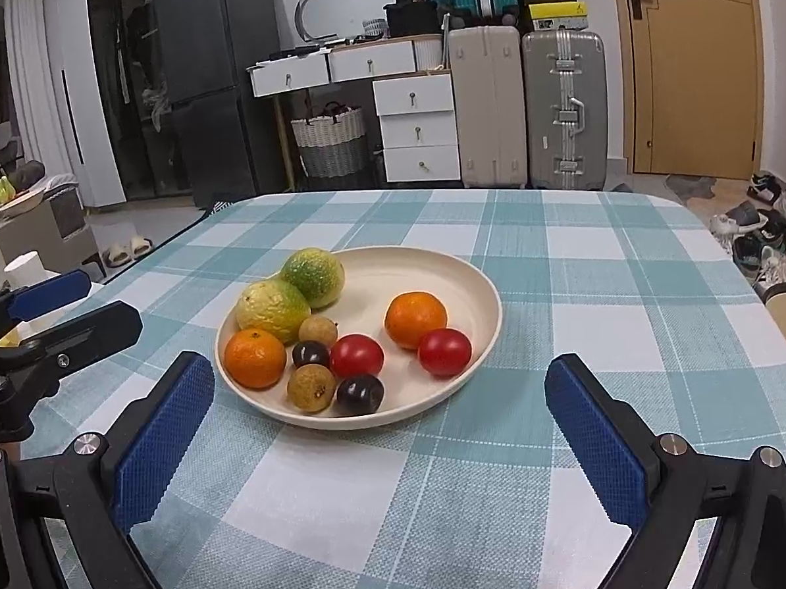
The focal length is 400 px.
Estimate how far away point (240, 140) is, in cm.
204.8
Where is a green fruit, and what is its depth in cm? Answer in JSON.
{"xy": [313, 277], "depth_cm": 31.4}
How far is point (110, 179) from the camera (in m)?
2.675
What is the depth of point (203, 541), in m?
0.152
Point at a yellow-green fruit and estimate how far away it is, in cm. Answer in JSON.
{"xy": [272, 310], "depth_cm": 27.2}
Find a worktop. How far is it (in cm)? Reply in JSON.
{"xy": [592, 266], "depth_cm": 33.8}
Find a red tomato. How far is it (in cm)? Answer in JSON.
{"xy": [445, 351], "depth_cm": 23.3}
